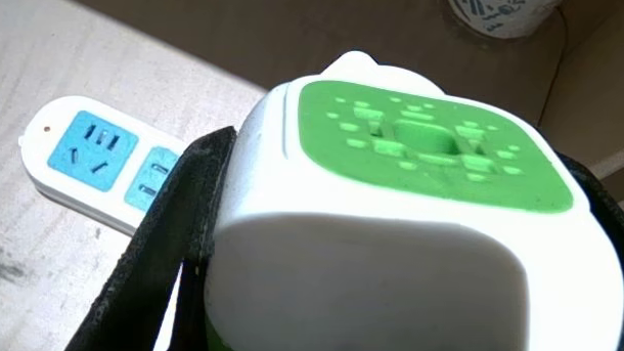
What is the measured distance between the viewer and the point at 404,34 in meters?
0.42

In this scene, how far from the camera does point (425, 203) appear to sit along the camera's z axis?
0.233 ft

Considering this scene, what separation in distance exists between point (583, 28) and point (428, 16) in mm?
99

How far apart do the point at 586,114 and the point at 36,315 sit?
30.4 cm

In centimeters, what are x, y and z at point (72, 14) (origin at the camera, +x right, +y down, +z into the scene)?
(-14.0, -9.4, 39.0)

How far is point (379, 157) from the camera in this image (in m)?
0.08

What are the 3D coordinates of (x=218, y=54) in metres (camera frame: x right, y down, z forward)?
(-0.056, -0.072, 0.397)

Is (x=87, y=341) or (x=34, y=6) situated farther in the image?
(x=34, y=6)

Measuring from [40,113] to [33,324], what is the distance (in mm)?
107

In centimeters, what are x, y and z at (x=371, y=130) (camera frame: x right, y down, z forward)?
(0.8, -0.6, 8.5)

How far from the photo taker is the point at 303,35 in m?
0.41

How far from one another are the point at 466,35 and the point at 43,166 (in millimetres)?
263

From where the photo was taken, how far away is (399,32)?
0.42 meters

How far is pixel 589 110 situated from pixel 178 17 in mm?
241

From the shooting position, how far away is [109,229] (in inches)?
13.96

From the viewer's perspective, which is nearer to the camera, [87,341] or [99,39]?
[87,341]

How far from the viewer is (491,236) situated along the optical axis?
7.0 centimetres

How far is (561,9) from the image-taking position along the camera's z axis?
42.8 centimetres

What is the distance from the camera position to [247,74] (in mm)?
396

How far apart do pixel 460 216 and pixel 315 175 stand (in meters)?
0.02

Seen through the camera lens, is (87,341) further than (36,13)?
No
